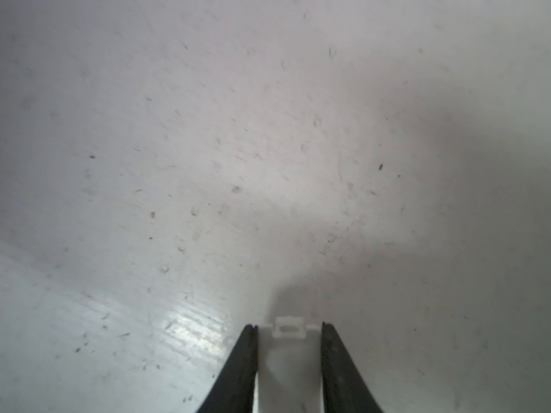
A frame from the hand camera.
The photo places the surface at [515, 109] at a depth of 0.109 m.
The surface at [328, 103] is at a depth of 0.112 m.
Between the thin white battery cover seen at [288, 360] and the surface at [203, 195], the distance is 0.075 m.
